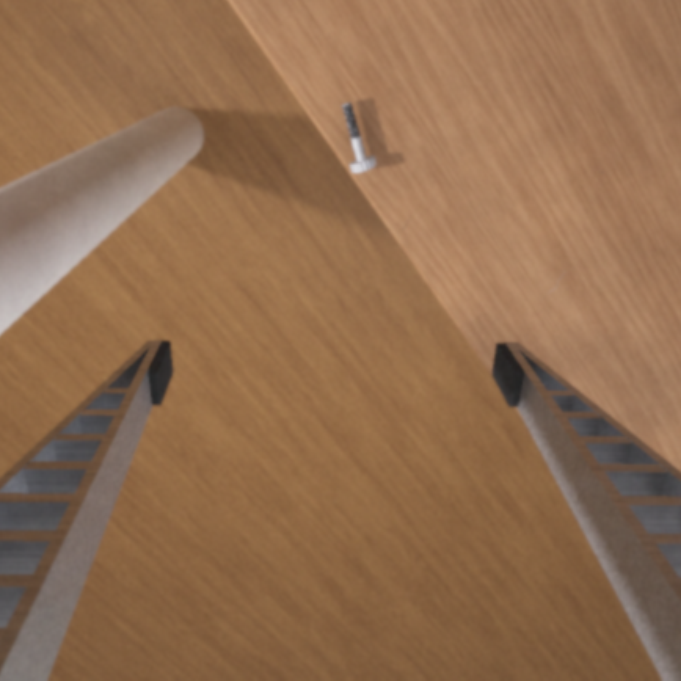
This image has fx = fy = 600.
Q1. does the tool need to go right to center on the bolt
A1. Yes.

Q2. Point (502, 10): how do the jaws need to move on all three axes to get there? I need it in m. Round it.
A2. In the end effector's own frame, reaching point (502, 10) takes a move of 0.09 meters to the right, 0.08 meters up and 0.21 meters forward.

Q3. How far in the gripper's pointing direction does the bolt lie beyond the fingertips? I need it in m. Round it.
A3. In the pointing direction, the distance still to close between the jaws and the bolt is 0.20 meters.

Q4. Robot, is point (477, 331) under 0.1 meters from your finger tips?
A4. No.

Q5. In the camera's picture, would you move the gripper up or down to point at the bolt?
A5. To face the bolt head-on, the arm should shift in its camera frame up.

